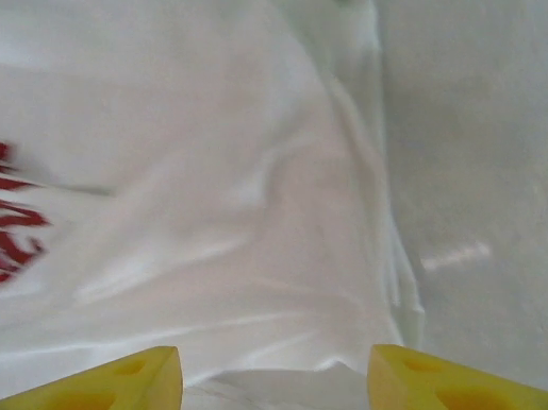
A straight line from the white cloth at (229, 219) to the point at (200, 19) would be 7.6 centimetres long.
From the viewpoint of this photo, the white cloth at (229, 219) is 17.2 centimetres away.
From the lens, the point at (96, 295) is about 22.1 centimetres away.
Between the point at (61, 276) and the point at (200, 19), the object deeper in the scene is the point at (61, 276).
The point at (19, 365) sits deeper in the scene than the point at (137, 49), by 11.8 centimetres.
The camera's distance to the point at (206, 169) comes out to 16.7 centimetres.
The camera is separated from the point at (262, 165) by 15.8 centimetres.
